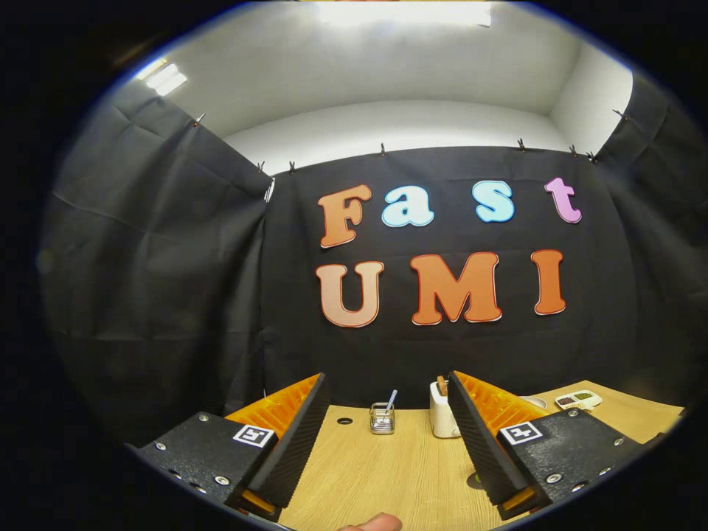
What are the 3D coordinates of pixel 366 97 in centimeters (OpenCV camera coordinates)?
(4.0, -195.8, 188.0)

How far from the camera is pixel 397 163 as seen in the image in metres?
1.137

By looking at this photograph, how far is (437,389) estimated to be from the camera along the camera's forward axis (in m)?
0.602

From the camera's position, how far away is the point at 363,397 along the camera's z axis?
826 millimetres

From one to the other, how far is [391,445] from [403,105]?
2796 mm

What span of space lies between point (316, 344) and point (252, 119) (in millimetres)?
2632

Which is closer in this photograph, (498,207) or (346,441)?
(346,441)

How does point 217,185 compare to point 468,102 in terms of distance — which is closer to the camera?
point 217,185

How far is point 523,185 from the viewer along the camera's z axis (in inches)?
35.73

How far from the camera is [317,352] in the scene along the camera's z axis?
36.68 inches

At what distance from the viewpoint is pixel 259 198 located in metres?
1.187

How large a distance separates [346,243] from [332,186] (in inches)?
15.42

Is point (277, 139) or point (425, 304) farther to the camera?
point (277, 139)

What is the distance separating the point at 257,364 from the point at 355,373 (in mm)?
424

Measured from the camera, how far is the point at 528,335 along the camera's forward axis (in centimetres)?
70.7

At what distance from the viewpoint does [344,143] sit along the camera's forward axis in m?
1.737

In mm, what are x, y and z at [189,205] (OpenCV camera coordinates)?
(-648, -269, 751)
